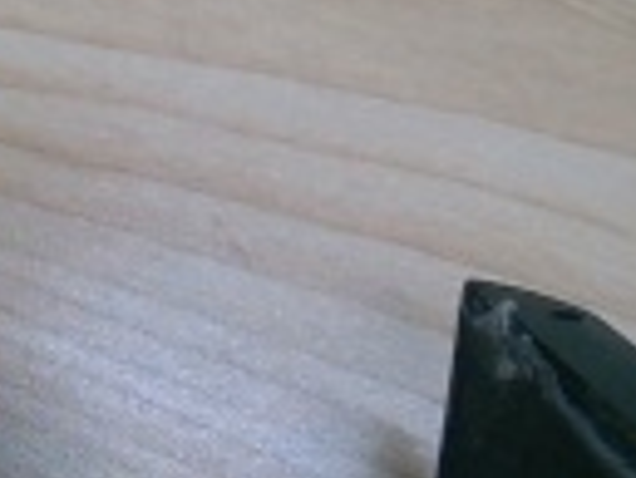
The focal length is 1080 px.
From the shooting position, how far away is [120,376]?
115 millimetres

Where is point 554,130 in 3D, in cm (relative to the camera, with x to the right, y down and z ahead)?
(2.8, -1.3, 14.4)

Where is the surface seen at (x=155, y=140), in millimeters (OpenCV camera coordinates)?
(-20, -12, 133)

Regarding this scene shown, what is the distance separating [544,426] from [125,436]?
0.05 metres

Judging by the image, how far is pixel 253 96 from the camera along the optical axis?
139 mm

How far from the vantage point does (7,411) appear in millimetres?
111

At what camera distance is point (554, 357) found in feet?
0.28

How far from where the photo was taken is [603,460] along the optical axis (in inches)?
3.06

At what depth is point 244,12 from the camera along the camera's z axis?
5.79 inches

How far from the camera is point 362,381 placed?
12.0cm

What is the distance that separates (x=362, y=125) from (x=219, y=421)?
45mm

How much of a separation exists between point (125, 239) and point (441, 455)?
0.141 feet

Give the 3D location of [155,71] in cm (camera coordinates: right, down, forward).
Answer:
(-2.1, -2.2, 13.9)

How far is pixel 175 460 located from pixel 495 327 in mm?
38

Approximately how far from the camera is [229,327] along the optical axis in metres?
0.12

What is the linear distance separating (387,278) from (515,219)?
1.8cm

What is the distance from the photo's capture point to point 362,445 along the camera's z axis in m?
0.12
